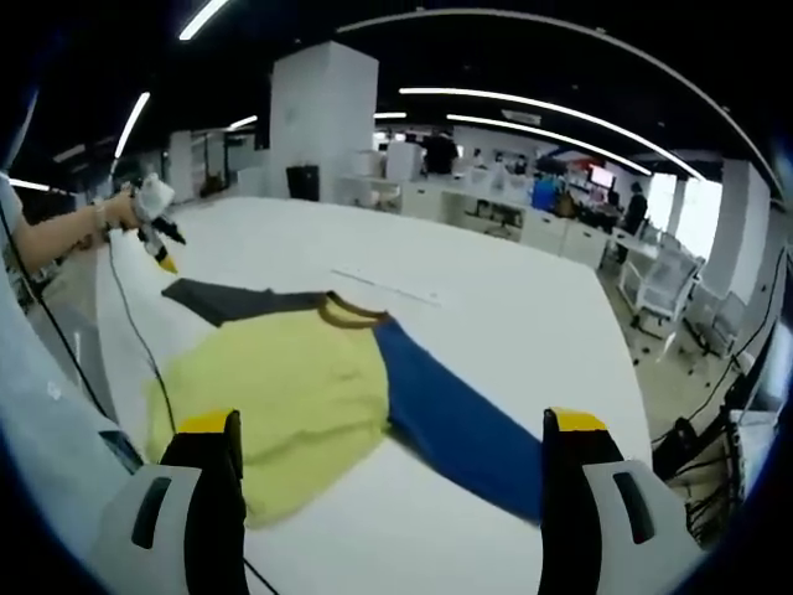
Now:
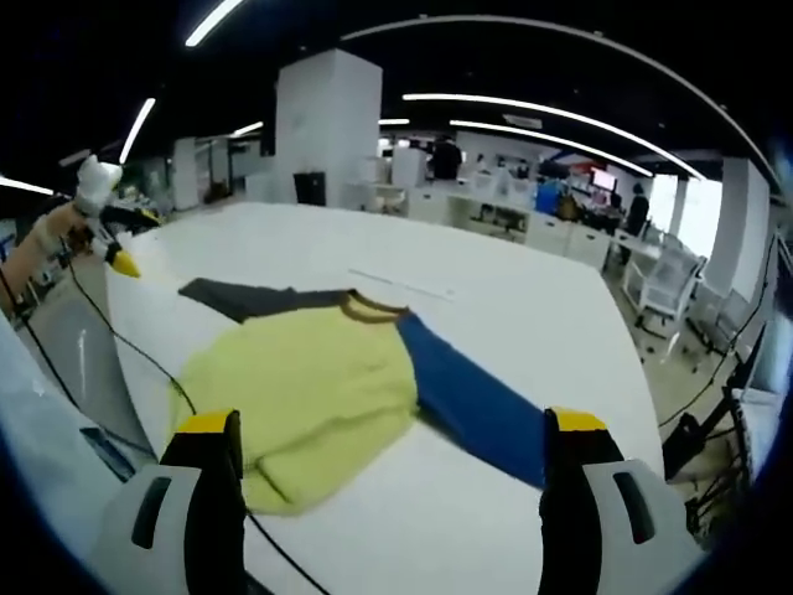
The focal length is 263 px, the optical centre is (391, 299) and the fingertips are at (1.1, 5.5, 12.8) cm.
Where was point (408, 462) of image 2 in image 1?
[375, 481]
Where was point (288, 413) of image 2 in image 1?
[257, 424]
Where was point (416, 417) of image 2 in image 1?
[386, 433]
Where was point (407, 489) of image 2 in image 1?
[372, 508]
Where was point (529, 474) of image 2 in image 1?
[501, 495]
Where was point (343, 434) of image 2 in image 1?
[310, 449]
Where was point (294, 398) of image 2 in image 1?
[264, 408]
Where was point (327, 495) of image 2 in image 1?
[293, 510]
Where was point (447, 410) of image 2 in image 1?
[419, 427]
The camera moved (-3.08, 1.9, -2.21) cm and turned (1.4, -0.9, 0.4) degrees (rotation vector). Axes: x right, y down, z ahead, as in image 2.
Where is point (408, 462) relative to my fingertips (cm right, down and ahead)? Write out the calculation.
In image 1: (375, 481)
Lens distortion: too large to triangulate
Estimated depth ≈ 24.7 cm
Right of the camera ≈ 1.8 cm
Down from the camera ≈ 17.9 cm
From the fingertips = (right, down, depth) - fingertips = (1.8, 17.9, 24.7) - (1.1, 5.5, 12.8) = (0.7, 12.4, 11.9) cm
Between the fingers? no
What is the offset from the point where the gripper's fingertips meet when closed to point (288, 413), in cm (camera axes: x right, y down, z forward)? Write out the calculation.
In image 1: (257, 424)
Lens distortion: too large to triangulate
Estimated depth ≈ 28.0 cm
Right of the camera ≈ -12.5 cm
Down from the camera ≈ 13.8 cm
From the fingertips = (right, down, depth) - fingertips = (-12.5, 13.8, 28.0) - (1.1, 5.5, 12.8) = (-13.6, 8.3, 15.2) cm
Between the fingers? no
